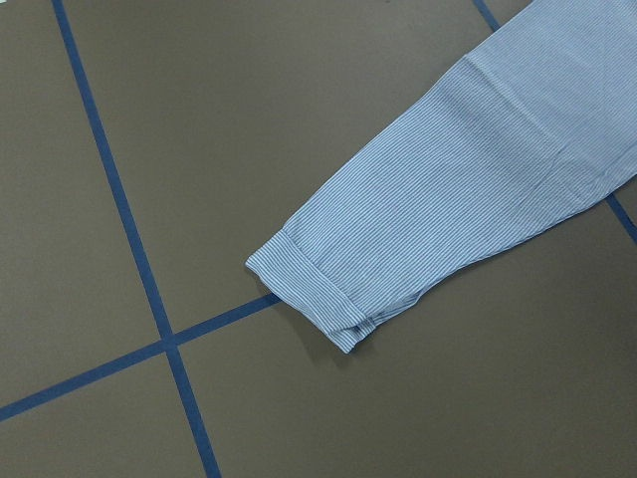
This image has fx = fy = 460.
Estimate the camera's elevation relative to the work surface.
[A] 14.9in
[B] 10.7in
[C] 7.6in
[A] 14.9in
